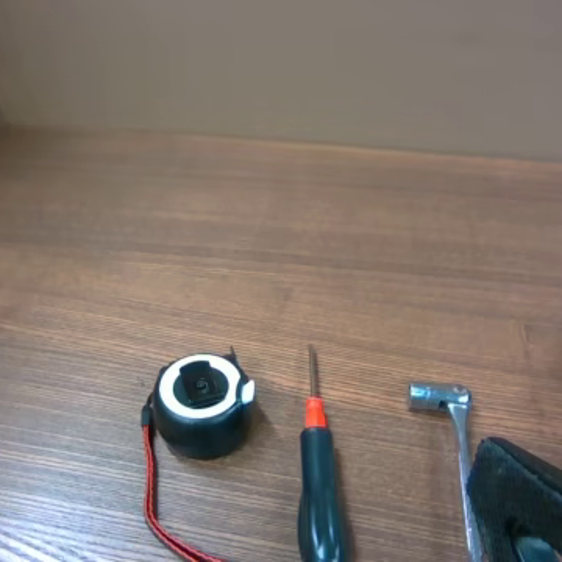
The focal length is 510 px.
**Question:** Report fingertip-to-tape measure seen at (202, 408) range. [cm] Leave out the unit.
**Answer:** 17.2

